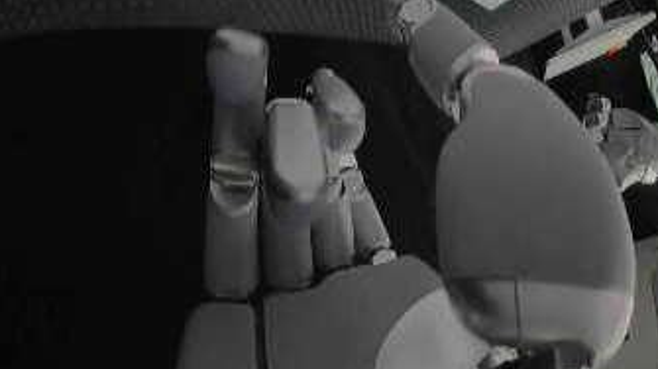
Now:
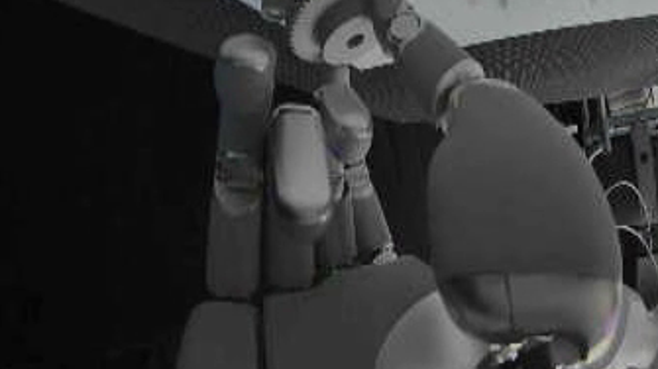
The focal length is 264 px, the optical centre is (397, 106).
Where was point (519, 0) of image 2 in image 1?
out of view
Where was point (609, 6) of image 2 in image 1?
out of view
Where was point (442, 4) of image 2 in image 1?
out of view
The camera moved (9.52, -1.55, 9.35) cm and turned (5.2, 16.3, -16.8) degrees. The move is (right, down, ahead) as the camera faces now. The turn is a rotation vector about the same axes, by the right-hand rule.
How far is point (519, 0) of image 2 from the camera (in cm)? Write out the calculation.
Same point in image 1: out of view, so can't triangulate
Depth by eye ≈ 16.6 cm
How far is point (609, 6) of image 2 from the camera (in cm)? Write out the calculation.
Same point in image 1: out of view, so can't triangulate
Depth by eye ≈ 17.1 cm
